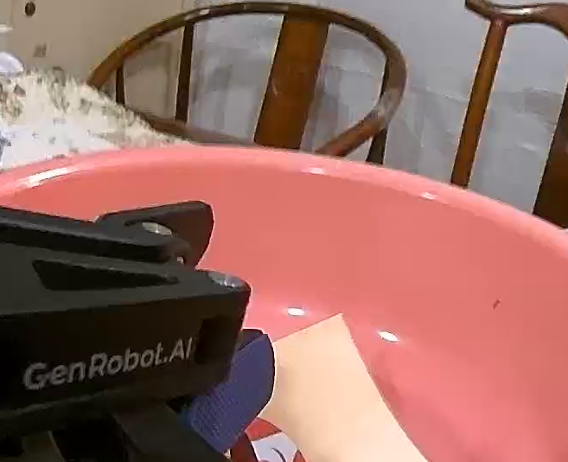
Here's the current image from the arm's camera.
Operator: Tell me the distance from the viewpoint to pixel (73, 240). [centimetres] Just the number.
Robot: 10
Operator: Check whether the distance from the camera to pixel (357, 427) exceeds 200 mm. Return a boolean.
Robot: true
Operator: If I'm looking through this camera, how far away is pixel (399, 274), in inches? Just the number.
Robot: 14
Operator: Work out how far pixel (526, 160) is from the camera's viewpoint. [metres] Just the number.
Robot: 1.36
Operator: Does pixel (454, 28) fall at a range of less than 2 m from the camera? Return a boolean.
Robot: true
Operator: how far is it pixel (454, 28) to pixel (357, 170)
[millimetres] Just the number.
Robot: 1103
